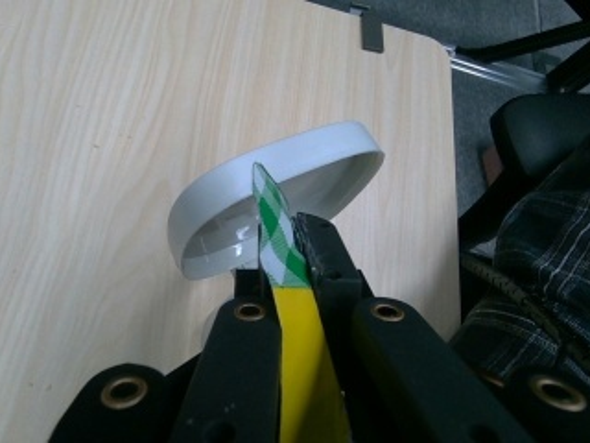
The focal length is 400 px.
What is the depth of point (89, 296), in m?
0.256
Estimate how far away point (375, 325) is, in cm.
6.8
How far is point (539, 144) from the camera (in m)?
0.336
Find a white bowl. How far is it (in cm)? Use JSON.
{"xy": [273, 157], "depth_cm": 10.6}
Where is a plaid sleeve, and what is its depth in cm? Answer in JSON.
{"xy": [576, 229], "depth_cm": 25.4}
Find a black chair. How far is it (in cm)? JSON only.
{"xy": [548, 119], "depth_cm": 34.9}
